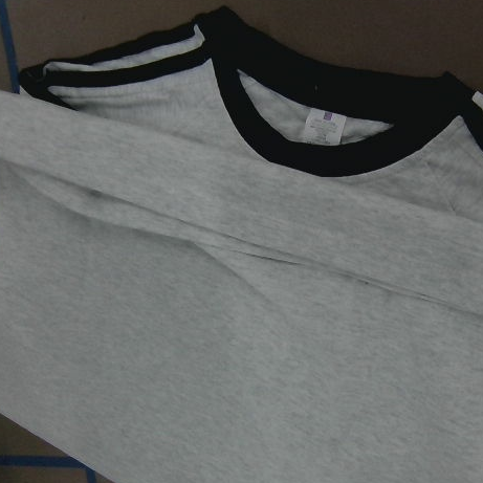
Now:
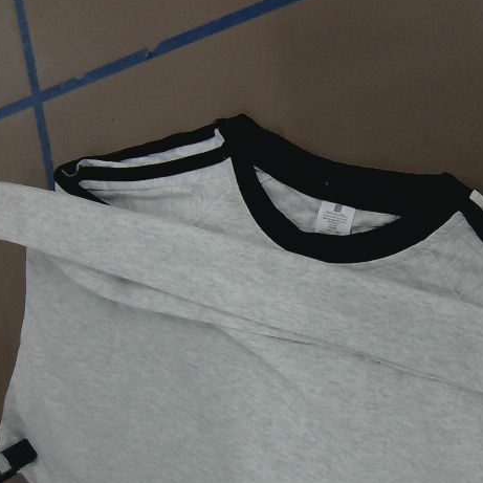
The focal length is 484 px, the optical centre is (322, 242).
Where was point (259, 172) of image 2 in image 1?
[242, 76]
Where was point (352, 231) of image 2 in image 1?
[342, 140]
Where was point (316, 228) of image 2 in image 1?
[304, 138]
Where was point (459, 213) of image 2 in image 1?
[459, 117]
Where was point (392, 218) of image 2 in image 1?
[385, 126]
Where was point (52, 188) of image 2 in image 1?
[17, 91]
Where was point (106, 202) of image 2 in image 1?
[75, 109]
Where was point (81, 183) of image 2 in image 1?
[49, 89]
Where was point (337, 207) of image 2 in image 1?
[327, 115]
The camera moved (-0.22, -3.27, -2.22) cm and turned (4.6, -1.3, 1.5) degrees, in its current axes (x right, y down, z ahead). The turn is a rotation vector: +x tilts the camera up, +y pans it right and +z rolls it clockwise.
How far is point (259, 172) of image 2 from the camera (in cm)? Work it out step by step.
Same point in image 1: (242, 76)
Lens distortion: small
With the camera's turn undone = (242, 76) rotated by (-4.6, 1.3, -1.5) degrees = (251, 121)
Disparity in y = 121 - 172 = -51 px
Pixels from centre = 121 - 242 = -121 px
Depth = (focal length * move down - pixels from centre * move ahead) / disparity = (484 * (-3.27) - (-121) * (-2.22)) / (-51) = (-1582.68 - 268.62) / (-51) = -1851.3 / (-51) = 36.3 cm
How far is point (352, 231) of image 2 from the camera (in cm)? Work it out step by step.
Same point in image 1: (342, 140)
Lens distortion: small
With the camera's turn undone = (342, 140) rotated by (-4.6, 1.3, -1.5) degrees = (351, 179)
Disparity in y = 179 - 231 = -52 px
Pixels from centre = 179 - 242 = -63 px
Depth = (focal length * move down - pixels from centre * move ahead) / disparity = (484 * (-3.27) - (-63) * (-2.22)) / (-52) = (-1582.68 - 139.86) / (-52) = -1722.54 / (-52) = 33.1 cm
